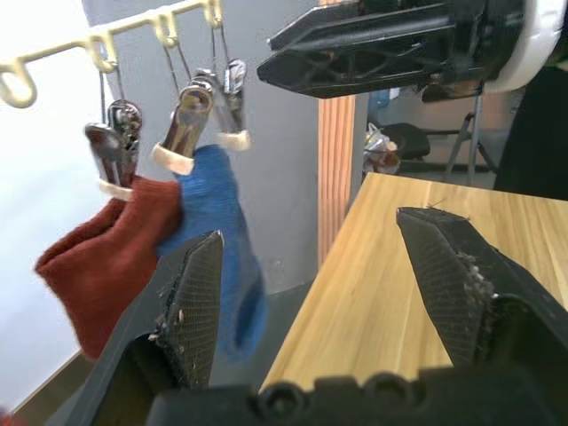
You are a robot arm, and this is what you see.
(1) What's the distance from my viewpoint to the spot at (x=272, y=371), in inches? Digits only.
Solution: 11.5
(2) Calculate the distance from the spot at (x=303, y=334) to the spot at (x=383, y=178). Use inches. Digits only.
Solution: 12.5
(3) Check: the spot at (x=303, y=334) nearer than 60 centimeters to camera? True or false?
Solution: True
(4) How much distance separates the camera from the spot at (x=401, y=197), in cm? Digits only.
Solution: 51.3
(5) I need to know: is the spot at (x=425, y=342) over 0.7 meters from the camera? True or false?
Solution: False
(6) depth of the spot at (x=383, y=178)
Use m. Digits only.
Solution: 0.558
